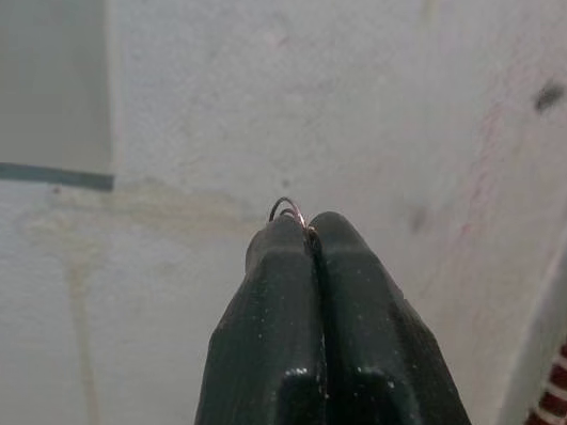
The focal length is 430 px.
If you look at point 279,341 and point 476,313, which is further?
point 476,313

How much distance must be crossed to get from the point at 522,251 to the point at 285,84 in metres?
0.162

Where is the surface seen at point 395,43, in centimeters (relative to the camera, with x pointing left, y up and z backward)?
(-5.4, 8.1, -21.1)

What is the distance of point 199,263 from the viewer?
0.265 m

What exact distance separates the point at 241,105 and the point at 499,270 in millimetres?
174

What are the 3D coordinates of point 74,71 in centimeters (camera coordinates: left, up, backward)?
(10.7, 7.2, -21.7)

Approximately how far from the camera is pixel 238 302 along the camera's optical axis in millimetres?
67

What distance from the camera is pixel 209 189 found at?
0.245 metres

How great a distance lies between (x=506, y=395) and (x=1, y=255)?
335 millimetres

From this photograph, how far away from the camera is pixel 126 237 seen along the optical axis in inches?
10.24

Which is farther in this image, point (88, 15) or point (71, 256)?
point (71, 256)

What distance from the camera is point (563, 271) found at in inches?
10.00

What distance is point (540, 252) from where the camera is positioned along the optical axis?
9.88 inches

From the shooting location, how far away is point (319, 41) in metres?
0.211

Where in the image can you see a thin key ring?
[290,210]

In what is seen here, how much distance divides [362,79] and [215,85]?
7.4 cm

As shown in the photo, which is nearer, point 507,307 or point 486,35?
point 486,35

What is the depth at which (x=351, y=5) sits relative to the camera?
20.4cm
